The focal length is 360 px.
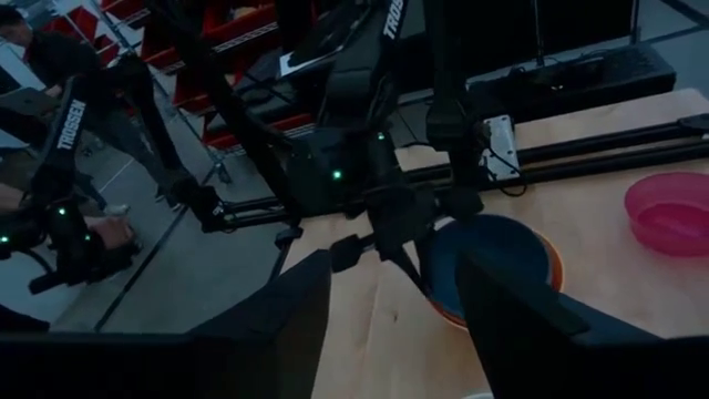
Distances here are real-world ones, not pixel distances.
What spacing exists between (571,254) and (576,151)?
203mm

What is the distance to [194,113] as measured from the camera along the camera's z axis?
2.630 metres

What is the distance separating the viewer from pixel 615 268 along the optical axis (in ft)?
1.471

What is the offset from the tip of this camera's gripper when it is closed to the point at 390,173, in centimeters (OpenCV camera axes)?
(2.4, -4.7, 27.5)

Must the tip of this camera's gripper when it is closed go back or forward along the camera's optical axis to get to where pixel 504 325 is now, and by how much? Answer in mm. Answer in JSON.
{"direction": "back", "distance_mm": 33}

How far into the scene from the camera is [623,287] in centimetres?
42.9

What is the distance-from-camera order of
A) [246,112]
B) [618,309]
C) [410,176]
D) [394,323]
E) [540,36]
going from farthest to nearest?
[540,36] → [410,176] → [246,112] → [394,323] → [618,309]

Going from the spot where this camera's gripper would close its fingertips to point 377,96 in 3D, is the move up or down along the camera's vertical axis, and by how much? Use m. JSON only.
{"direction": "up", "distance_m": 0.122}

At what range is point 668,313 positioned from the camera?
1.288 feet

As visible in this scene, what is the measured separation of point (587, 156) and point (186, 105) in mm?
2588

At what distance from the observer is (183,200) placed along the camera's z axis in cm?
78.6

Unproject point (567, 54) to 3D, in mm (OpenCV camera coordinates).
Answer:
(1318, -911, 2235)

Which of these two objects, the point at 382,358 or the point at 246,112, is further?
the point at 246,112

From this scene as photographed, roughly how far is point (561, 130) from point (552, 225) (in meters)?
0.230

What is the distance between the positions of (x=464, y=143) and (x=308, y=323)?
0.524 m

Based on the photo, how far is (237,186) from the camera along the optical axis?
2.713 meters

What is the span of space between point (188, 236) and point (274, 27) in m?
1.491

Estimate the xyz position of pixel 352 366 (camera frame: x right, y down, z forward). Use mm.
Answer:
(-7, 228, 490)

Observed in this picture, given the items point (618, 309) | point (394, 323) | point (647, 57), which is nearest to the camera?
point (618, 309)

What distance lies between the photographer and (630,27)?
209.5 cm

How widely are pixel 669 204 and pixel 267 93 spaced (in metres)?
1.003

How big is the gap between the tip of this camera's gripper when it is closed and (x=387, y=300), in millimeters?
456

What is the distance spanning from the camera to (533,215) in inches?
21.80

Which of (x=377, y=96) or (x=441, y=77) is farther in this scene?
(x=441, y=77)

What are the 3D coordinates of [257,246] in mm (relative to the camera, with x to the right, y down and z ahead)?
(-585, 272, 2092)

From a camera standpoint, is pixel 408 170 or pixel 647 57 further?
pixel 647 57

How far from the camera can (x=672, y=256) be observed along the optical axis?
1.421 feet
